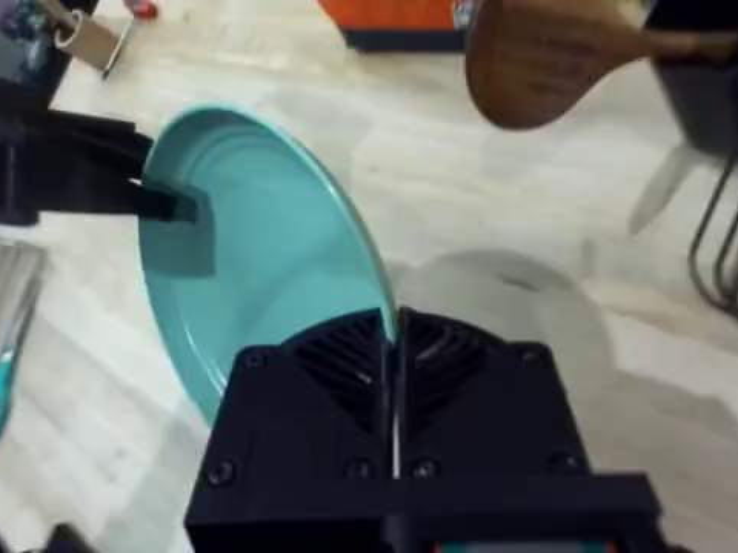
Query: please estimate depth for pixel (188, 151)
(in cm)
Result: 24 cm
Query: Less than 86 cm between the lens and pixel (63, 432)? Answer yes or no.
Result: yes
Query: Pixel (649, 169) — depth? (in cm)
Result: 38 cm
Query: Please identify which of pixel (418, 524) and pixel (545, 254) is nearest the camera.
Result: pixel (418, 524)
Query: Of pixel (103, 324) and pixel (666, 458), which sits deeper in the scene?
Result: pixel (103, 324)
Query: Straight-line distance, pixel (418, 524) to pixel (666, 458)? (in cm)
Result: 29 cm
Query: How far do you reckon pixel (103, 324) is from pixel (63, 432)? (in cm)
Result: 13 cm
